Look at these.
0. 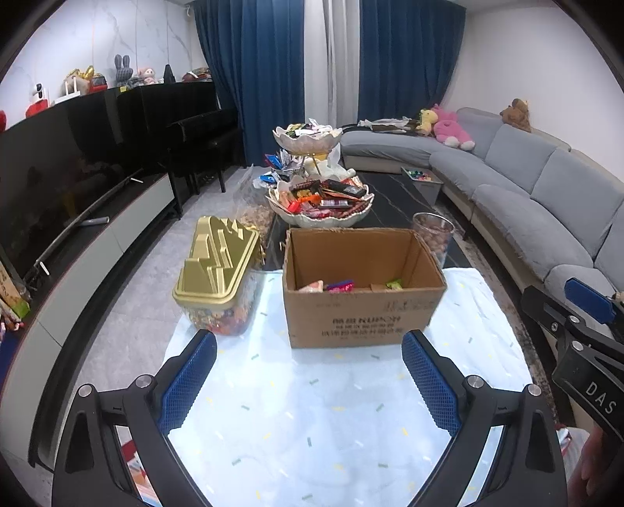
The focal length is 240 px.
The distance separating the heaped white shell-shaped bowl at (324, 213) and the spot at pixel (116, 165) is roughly 157.8 cm.
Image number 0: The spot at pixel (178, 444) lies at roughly 25.3 cm from the camera.
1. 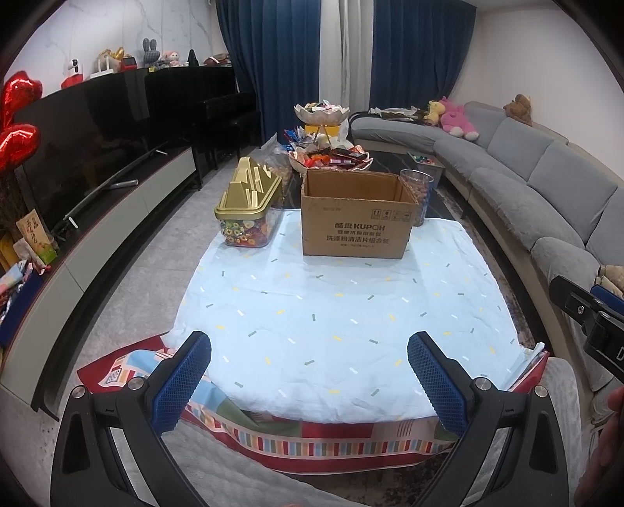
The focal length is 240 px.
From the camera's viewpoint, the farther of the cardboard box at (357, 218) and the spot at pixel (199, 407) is the cardboard box at (357, 218).
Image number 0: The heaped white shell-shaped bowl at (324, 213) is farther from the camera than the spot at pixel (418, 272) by 17.3 cm.
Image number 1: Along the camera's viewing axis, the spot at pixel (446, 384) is 6.9 cm out.
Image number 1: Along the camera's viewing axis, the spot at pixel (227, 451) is 20.0 cm out.
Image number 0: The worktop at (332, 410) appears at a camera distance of 31.5 cm.
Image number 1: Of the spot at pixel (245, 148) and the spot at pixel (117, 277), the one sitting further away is the spot at pixel (245, 148).
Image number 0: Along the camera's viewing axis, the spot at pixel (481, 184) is 108.0 cm out.
